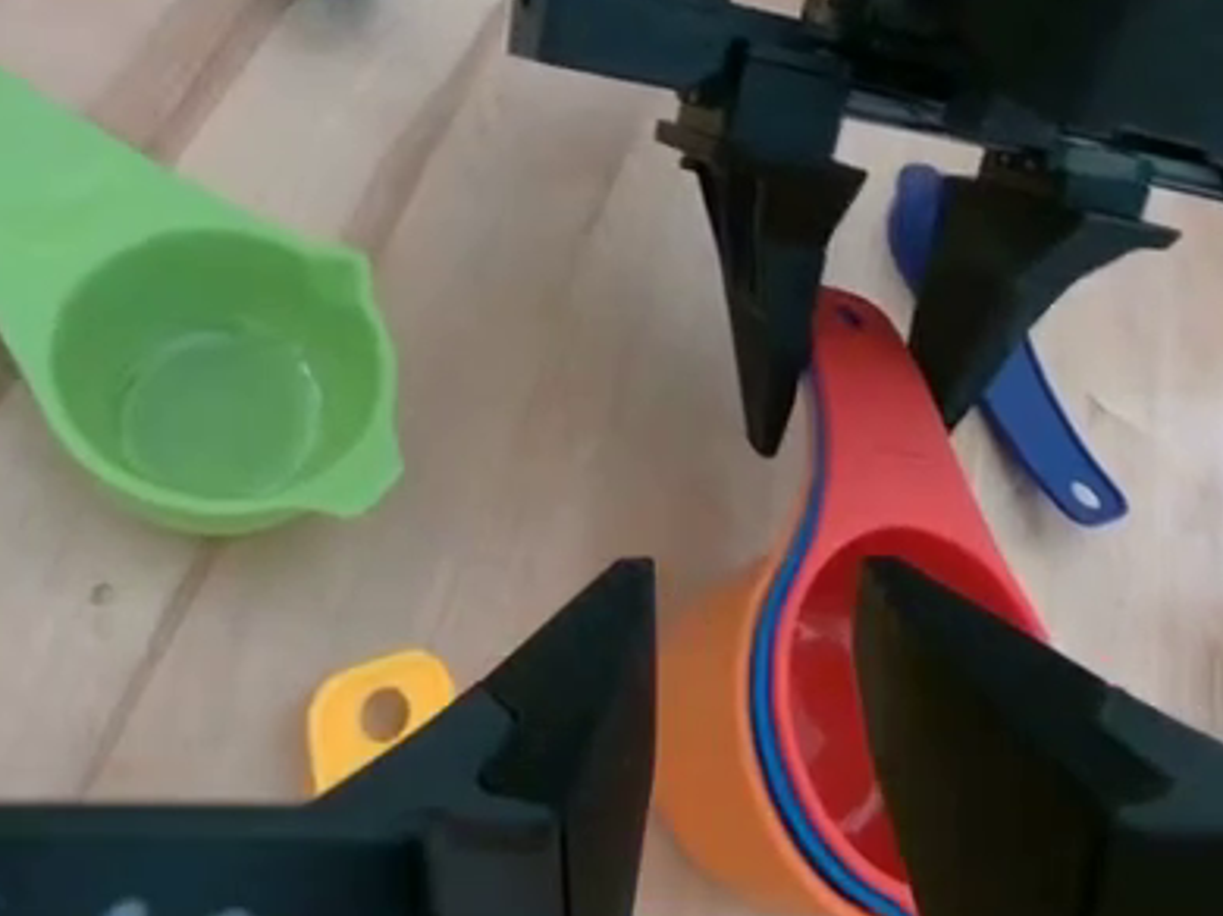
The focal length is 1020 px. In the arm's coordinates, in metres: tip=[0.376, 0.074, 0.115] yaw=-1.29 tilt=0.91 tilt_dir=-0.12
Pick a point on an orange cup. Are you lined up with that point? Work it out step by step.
Orange cup: pixel (769, 807)
Where the gripper would land, going straight down: (436, 746)
Gap right in the image: about 0.049 m
Gap up in the image: about -0.013 m
Image right, in the arm's axes = (cos(yaw), sin(yaw)) = (cos(-1.29), sin(-1.29)) = (0.277, -0.961)
Image up, in the arm's axes = (-sin(yaw), cos(yaw)) = (0.961, 0.277)
Move = gap right * image right + gap up * image up = 0.049 * (0.277, -0.961) + (-0.013) * (0.961, 0.277) = (0.001, -0.051) m
Goal = tip + move = (0.376, 0.074) + (0.001, -0.051) = (0.377, 0.023) m
Length of the move = sqrt(0.001^2 + (-0.051)^2) = 0.051 m
Lined up (within 0.02 m)? 0.051 >= 0.02, so no
